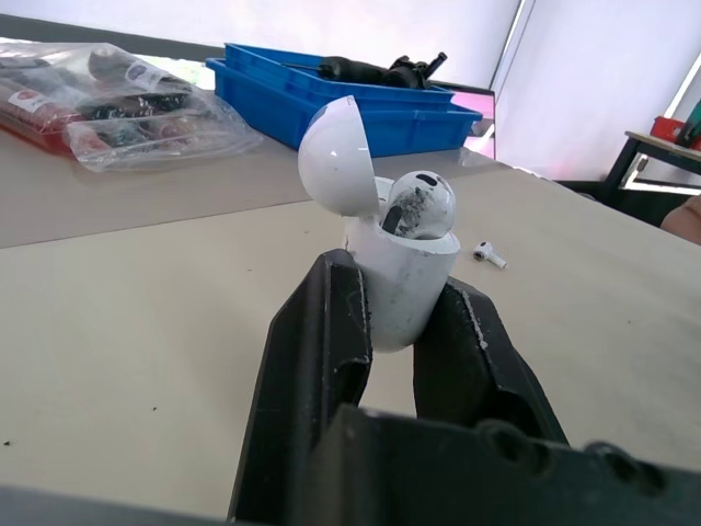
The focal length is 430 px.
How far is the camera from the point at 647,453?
0.210 metres

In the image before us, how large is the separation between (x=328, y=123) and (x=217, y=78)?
20.01 inches

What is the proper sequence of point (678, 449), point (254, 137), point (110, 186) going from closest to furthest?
point (678, 449) → point (110, 186) → point (254, 137)

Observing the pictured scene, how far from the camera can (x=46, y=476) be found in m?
0.145

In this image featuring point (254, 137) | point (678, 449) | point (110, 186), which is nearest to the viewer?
point (678, 449)

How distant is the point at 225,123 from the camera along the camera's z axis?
40.2 cm

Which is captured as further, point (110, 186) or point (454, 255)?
point (110, 186)

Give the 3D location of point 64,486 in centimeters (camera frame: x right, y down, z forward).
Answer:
(-9.6, 7.5, 14.2)

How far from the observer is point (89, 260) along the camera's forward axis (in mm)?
244

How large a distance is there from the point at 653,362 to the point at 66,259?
1.218ft

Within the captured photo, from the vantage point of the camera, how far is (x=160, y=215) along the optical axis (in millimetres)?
303

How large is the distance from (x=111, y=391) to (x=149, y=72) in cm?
32.2

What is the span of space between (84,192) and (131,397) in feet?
0.677

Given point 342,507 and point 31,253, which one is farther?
point 31,253

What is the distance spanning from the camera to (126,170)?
0.335 meters

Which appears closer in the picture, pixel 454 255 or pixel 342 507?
pixel 342 507

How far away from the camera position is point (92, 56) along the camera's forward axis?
0.396 meters

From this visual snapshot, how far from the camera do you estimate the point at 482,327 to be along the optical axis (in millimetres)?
69

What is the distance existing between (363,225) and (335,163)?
0.042ft

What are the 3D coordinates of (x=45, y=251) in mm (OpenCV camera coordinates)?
(-174, -6, 243)

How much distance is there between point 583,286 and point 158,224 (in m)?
0.335

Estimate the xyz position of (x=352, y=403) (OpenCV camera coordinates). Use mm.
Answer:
(0, 22, 66)

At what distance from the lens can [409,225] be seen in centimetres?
7.9
